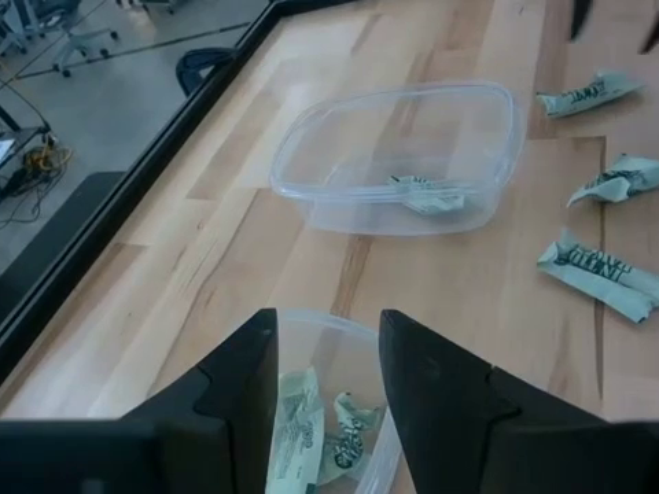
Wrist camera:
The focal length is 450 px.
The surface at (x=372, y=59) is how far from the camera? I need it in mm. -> 436 millimeters
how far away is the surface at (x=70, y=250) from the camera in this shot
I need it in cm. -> 35.8 centimeters
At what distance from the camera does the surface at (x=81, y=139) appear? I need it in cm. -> 270.4 centimeters
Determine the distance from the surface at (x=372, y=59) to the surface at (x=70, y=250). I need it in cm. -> 32.8 centimeters
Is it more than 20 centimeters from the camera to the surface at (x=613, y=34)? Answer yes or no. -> Yes
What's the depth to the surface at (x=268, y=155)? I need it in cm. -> 38.4 centimeters
